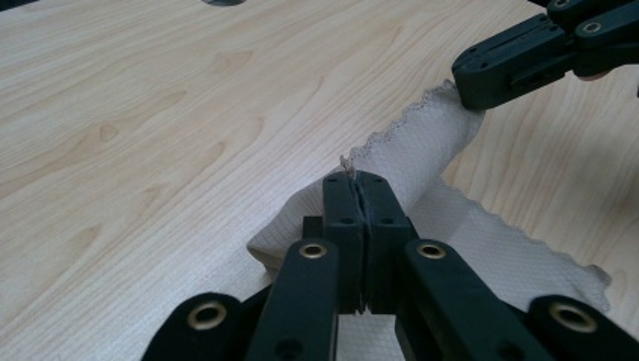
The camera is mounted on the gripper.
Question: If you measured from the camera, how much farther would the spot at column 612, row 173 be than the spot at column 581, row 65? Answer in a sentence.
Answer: The spot at column 612, row 173 is farther from the camera than the spot at column 581, row 65 by 10.2 cm.

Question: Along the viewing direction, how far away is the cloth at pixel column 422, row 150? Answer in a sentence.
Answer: The z-distance from the camera to the cloth at pixel column 422, row 150 is 12.8 cm.

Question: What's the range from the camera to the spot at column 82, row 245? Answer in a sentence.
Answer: From the look of it, the spot at column 82, row 245 is 16.6 cm from the camera.

